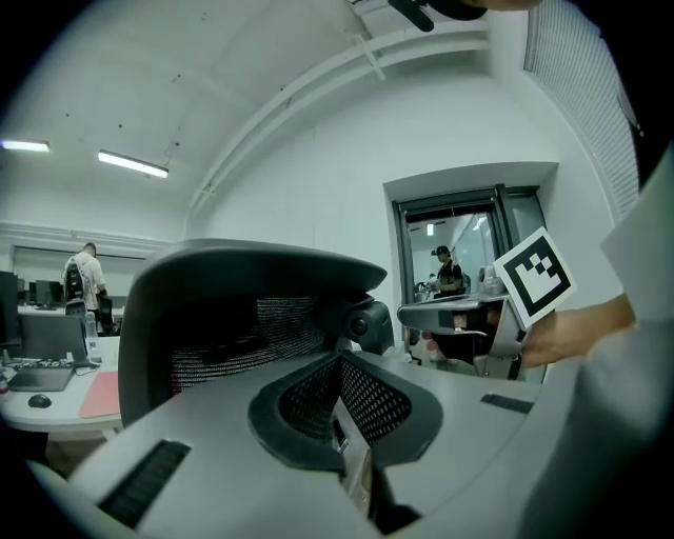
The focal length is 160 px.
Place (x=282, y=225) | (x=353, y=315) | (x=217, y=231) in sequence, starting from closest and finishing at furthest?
(x=353, y=315)
(x=282, y=225)
(x=217, y=231)

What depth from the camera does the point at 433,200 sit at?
0.97 m

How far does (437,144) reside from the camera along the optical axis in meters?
0.72

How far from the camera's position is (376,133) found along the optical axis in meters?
0.94

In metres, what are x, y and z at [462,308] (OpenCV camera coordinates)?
(0.124, 0.036, 0.130)

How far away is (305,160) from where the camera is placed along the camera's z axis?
1.31 m

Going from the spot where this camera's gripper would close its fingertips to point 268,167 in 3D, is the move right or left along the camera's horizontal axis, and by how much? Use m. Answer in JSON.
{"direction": "left", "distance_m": 0.865}

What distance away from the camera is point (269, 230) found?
1523mm

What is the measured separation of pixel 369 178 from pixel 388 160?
177 millimetres

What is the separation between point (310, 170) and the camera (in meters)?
1.26

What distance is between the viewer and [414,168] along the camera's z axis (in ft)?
2.63

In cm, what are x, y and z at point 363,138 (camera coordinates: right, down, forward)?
(20.9, -103.3, 99.5)

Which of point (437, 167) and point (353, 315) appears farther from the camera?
point (437, 167)

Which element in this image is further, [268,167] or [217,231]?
[217,231]

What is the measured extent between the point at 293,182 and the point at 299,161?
243mm

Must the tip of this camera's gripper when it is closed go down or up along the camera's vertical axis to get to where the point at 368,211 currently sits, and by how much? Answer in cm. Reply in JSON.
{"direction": "up", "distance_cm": 44.4}

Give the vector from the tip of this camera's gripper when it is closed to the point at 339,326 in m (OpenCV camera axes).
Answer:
(-0.005, -0.008, 0.019)

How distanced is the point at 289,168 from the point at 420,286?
166.9cm

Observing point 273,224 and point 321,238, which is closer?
point 321,238

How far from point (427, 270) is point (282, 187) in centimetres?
153.5

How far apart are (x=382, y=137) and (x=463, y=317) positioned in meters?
1.30

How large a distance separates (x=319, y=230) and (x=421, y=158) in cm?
84.2

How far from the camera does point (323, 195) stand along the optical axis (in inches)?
45.68

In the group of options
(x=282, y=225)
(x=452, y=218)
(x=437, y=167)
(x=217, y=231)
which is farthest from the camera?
(x=217, y=231)

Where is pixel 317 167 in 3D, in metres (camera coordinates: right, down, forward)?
(-0.165, -0.907, 1.220)

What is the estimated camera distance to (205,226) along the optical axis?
301.5 centimetres

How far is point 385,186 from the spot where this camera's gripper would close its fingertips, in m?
1.07
